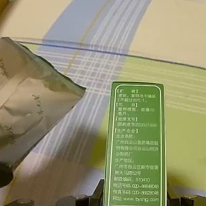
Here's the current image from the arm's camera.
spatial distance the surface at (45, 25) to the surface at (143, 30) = 6.8 in
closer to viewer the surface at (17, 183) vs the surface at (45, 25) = the surface at (17, 183)
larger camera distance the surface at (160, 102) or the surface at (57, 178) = the surface at (57, 178)
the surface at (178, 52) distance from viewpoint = 14.1 in
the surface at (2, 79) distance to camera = 6.4 in
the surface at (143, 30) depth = 15.4 in
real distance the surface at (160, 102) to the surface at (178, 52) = 10.5 in
